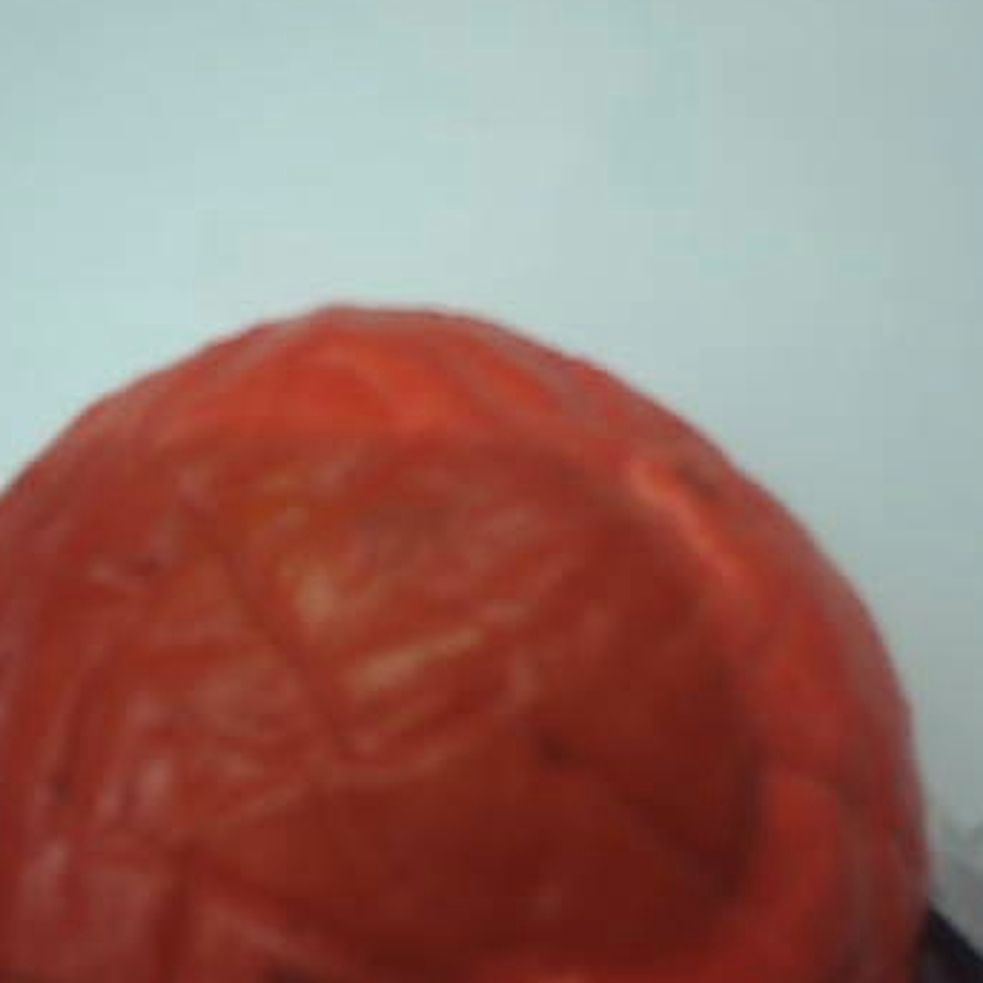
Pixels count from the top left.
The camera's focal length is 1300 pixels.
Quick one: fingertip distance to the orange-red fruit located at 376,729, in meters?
0.033

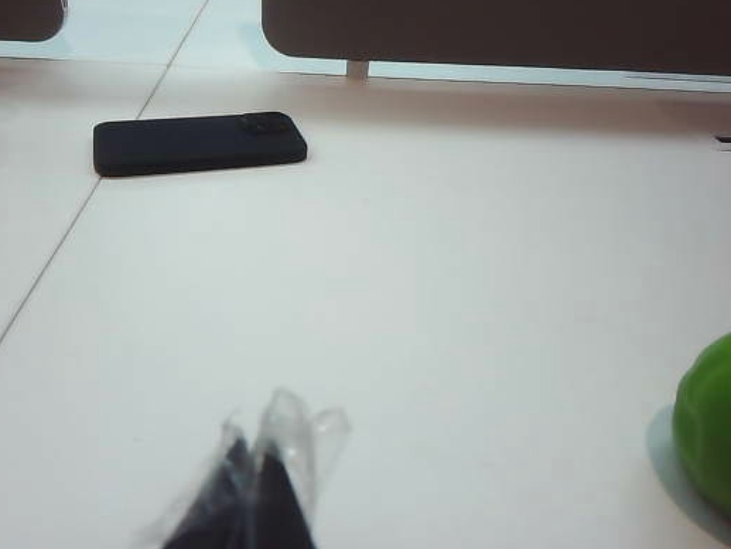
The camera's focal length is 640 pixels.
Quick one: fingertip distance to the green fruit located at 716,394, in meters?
0.217

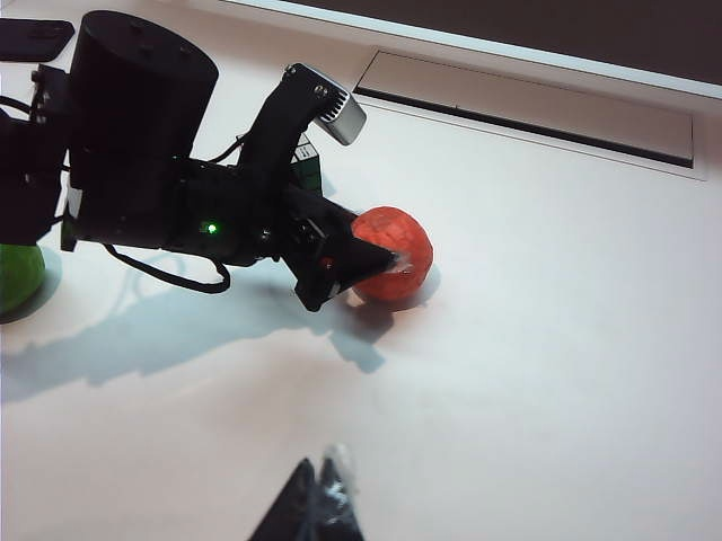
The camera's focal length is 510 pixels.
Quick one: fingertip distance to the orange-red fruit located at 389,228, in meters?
0.288

